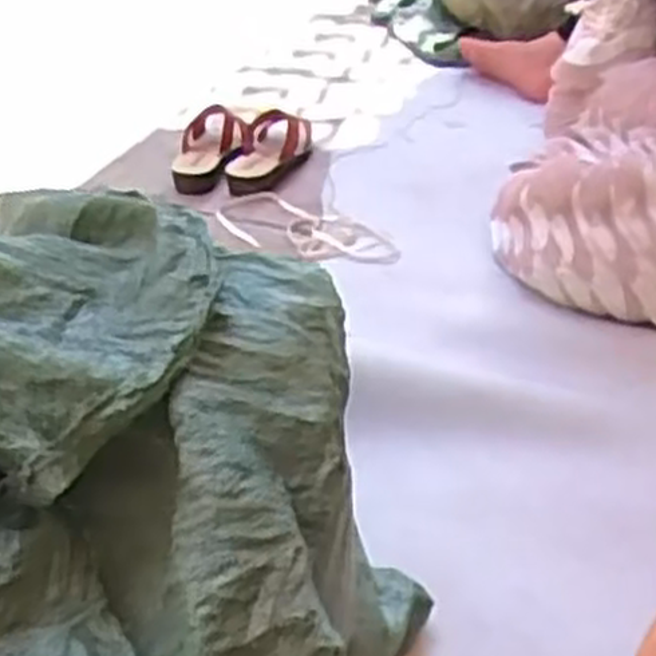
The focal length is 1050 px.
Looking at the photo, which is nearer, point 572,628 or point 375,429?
point 572,628

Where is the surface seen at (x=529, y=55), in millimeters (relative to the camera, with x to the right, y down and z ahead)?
(360, -488, 1879)

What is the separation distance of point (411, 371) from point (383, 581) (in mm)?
326

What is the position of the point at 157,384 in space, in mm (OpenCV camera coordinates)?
(-92, 31, 569)

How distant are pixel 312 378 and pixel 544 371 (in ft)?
1.936

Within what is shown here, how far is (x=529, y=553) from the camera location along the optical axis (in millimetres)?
954

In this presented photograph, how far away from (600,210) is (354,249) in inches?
14.09

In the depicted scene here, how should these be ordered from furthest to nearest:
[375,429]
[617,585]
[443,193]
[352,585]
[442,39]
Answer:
1. [442,39]
2. [443,193]
3. [375,429]
4. [617,585]
5. [352,585]

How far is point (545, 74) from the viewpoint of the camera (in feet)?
6.206

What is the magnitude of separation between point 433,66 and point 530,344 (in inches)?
38.85

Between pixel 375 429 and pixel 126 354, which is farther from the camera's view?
pixel 375 429

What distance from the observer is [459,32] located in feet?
7.044

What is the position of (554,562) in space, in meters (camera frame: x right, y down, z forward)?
(0.200, 0.207, 0.946)

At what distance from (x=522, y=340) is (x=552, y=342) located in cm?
3.3

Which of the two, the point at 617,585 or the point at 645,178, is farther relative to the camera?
the point at 645,178

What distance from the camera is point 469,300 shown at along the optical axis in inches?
51.42

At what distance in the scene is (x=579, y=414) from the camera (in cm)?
111.5

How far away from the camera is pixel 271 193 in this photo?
155.1 cm

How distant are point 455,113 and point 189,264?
1265 mm

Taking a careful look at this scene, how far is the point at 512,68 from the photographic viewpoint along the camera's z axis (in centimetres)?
190.6

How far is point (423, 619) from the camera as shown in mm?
858

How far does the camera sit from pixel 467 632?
874 millimetres

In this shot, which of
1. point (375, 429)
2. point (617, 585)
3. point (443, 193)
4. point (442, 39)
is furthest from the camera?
point (442, 39)
